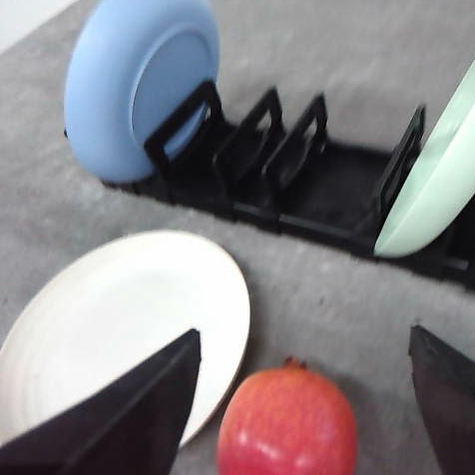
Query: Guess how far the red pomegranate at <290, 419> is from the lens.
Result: 22.8 cm
